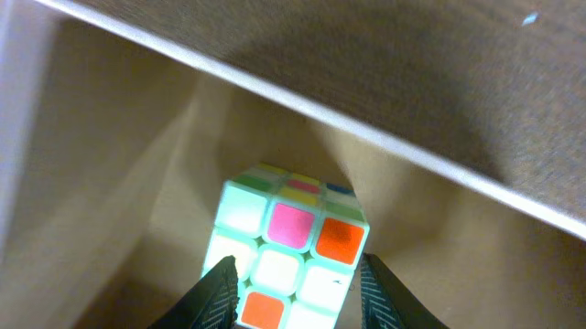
Input: Measure the point at 281,259 to the point at 192,292, straight line.
Options: 74 millimetres | 48 millimetres
Output: 48 millimetres
Input: Is it more than 230 millimetres from the camera to the point at 281,259?
Options: Yes | No
Output: No
Input: From the point at 298,121, how far is the point at 355,104?
Options: 32 millimetres | 20 millimetres
Output: 32 millimetres
Input: Determine the distance from the point at 428,102 to the point at 169,180.
Options: 82 millimetres | 282 millimetres | 152 millimetres | 45 millimetres
Output: 152 millimetres
Input: How far is the point at 298,121 from where the picture was taken?
Options: 87 millimetres | 164 millimetres | 46 millimetres
Output: 164 millimetres
